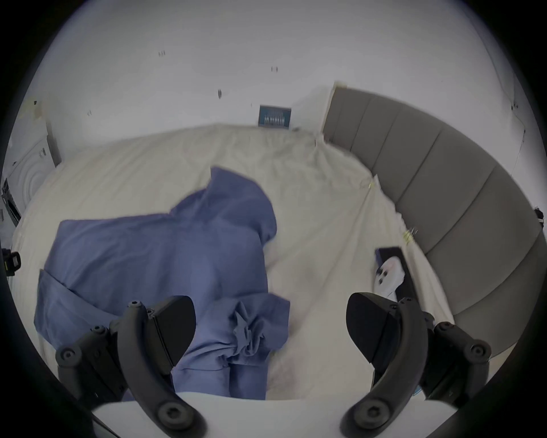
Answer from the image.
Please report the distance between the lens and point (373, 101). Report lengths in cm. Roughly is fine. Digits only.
39
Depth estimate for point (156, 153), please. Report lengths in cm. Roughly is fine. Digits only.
46
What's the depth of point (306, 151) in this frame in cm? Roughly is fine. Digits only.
55
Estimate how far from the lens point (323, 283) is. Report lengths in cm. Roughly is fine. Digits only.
23
